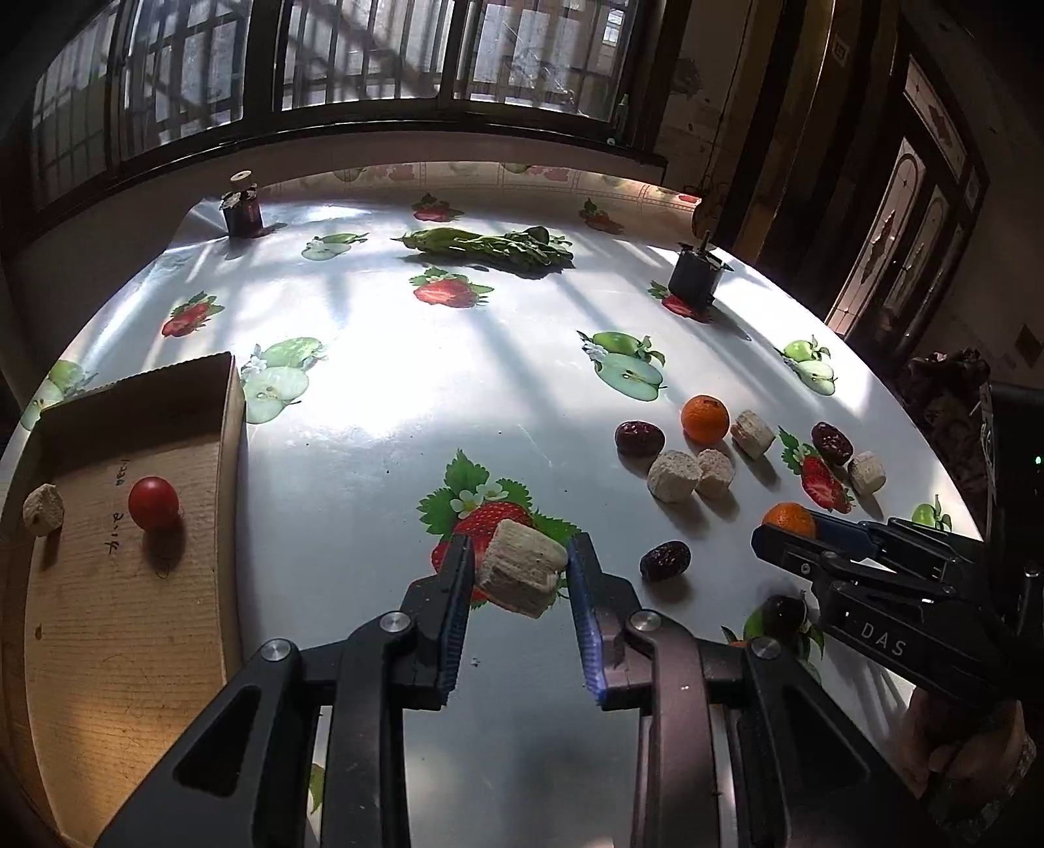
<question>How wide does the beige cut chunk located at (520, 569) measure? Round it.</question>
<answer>2 cm</answer>
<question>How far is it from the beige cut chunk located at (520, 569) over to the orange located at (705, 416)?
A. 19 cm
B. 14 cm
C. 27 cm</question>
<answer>A. 19 cm</answer>
